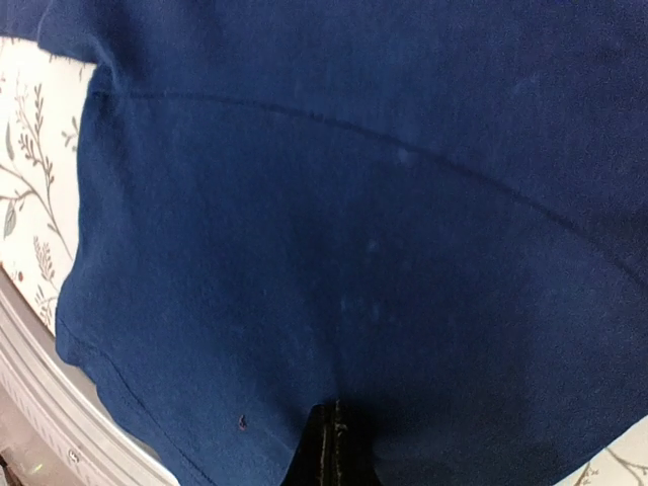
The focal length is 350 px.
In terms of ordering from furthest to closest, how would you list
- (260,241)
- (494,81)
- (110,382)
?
(110,382)
(260,241)
(494,81)

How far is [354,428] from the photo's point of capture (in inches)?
3.03

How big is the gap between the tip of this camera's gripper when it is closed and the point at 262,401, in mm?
22

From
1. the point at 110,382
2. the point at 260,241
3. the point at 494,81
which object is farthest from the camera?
the point at 110,382

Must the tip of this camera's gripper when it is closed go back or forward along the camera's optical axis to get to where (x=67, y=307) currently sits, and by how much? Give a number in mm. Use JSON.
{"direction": "forward", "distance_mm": 29}

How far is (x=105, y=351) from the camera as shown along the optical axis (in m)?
0.12

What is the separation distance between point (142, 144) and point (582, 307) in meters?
0.13

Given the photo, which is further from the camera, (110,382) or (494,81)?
(110,382)

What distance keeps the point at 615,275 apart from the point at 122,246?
0.14 metres

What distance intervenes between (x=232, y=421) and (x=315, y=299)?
0.06 metres

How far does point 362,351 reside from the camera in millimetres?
86

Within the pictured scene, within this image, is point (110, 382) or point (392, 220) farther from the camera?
point (110, 382)

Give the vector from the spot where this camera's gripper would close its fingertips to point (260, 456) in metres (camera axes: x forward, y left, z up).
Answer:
(0.013, 0.025, -0.025)

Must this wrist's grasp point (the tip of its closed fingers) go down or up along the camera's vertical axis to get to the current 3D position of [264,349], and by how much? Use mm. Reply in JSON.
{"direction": "up", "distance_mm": 21}

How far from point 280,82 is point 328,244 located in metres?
0.04

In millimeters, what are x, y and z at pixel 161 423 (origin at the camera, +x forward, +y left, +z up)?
(121, 70, -77)

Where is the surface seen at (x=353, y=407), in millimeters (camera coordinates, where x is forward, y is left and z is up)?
(91, -8, -48)

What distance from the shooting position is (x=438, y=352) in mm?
80

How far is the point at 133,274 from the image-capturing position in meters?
0.10

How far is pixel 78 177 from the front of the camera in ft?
0.34

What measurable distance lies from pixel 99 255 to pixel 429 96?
0.12 metres

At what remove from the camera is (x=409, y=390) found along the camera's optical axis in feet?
0.28

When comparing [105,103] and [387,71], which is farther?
[105,103]

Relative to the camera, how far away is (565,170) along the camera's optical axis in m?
0.06

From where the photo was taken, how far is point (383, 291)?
3.22 inches

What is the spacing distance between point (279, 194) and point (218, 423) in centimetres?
8.6

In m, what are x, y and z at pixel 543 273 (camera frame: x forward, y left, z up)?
(0.069, -0.051, -0.008)
